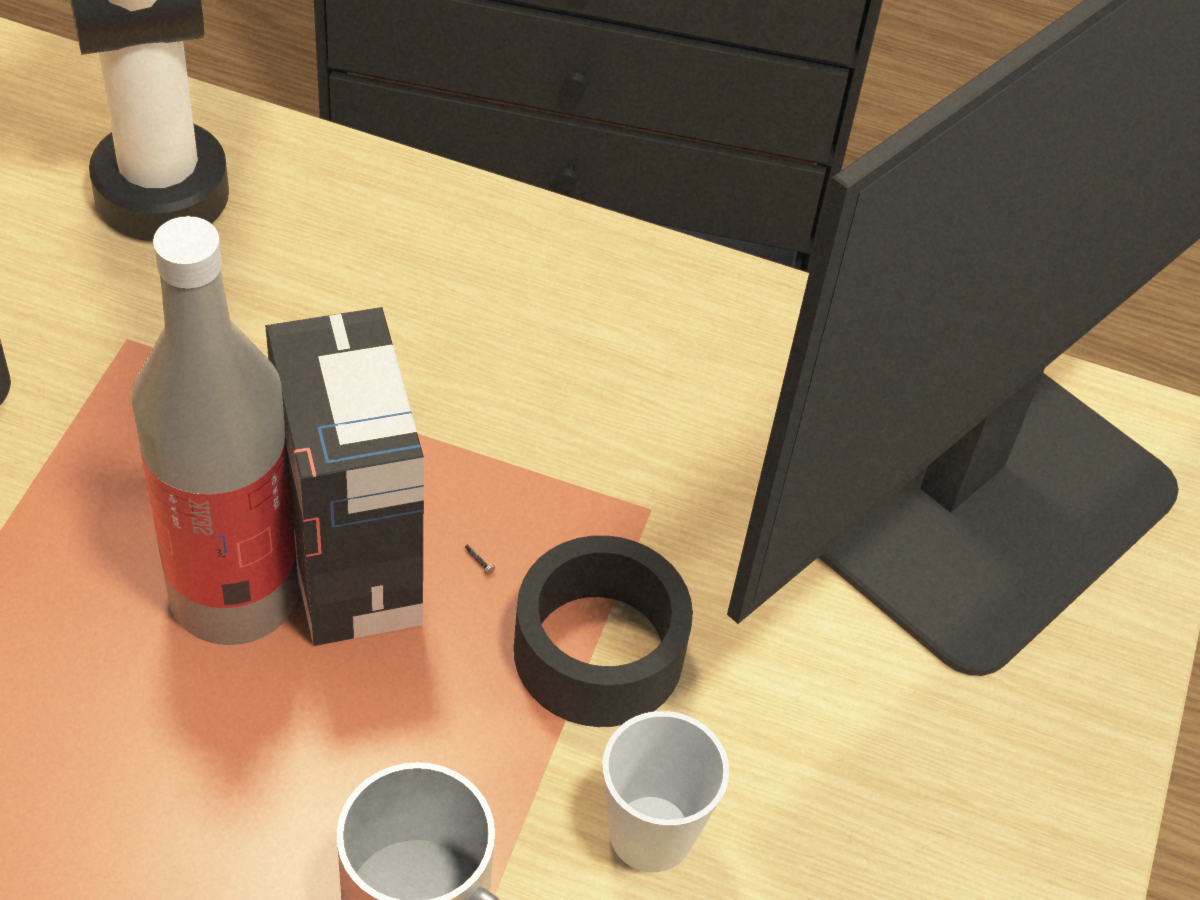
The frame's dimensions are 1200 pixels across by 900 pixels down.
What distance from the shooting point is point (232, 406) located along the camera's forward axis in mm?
972

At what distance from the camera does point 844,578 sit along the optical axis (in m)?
1.18

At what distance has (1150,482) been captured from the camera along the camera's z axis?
1238 mm

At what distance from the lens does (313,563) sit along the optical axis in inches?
41.81

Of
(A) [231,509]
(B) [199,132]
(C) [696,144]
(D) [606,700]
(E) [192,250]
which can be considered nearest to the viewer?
(E) [192,250]

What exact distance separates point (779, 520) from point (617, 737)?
0.16 metres

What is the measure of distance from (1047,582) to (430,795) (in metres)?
0.41

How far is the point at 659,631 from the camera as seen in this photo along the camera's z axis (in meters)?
1.15

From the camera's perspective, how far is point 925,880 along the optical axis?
3.515ft

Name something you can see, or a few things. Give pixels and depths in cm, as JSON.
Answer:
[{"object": "monitor", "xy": [973, 334], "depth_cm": 97.9}, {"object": "box", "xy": [351, 474], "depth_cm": 100.7}]

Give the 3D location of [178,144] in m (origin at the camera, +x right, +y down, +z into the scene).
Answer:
(-0.275, -0.199, 1.271)

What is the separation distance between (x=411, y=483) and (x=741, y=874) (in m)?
0.28

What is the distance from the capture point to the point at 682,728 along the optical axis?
3.401ft

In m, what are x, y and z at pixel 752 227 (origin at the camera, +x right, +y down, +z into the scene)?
(0.181, -0.264, 2.309)

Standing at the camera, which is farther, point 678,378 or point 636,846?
point 678,378

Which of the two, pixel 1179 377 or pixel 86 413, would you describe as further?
pixel 1179 377

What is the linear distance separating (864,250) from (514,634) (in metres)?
0.43

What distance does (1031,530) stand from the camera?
47.56 inches
